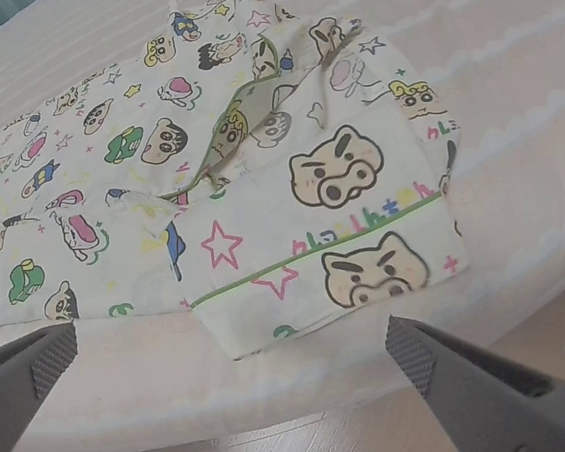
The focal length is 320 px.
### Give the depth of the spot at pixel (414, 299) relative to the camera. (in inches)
7.6

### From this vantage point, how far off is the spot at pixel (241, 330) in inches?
7.3

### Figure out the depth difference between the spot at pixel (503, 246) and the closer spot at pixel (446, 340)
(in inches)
4.3

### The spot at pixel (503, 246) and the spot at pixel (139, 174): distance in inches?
10.8

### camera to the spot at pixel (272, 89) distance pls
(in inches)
9.6

